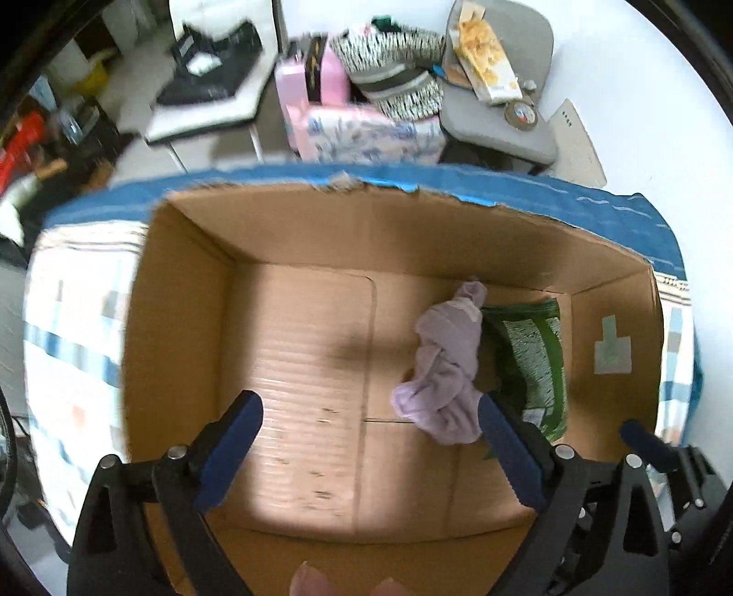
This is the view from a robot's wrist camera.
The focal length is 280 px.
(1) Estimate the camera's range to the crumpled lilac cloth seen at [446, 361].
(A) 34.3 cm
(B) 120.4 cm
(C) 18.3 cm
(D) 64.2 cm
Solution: (C) 18.3 cm
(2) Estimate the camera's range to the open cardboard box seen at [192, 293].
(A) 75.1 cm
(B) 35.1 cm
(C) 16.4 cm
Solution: (C) 16.4 cm
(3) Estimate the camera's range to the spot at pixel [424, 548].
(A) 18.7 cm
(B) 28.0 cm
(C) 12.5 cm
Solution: (A) 18.7 cm
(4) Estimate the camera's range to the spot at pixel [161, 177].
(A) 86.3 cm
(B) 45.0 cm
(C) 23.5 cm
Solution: (C) 23.5 cm
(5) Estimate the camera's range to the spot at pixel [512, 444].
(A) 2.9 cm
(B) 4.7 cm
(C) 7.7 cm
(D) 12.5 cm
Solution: (C) 7.7 cm
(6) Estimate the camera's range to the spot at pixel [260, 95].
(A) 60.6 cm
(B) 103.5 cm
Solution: (A) 60.6 cm
